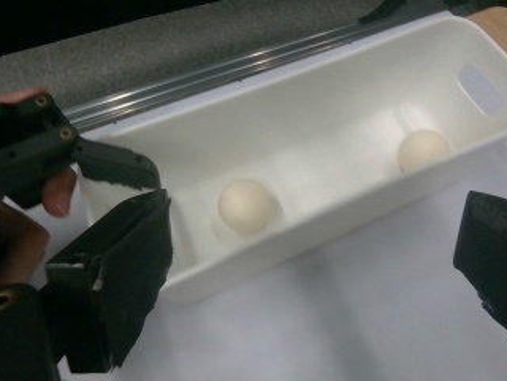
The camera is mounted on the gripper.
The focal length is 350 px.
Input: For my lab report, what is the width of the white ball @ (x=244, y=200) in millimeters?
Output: The white ball @ (x=244, y=200): about 43 mm.
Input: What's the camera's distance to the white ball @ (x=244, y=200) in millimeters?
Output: Close to 259 mm.
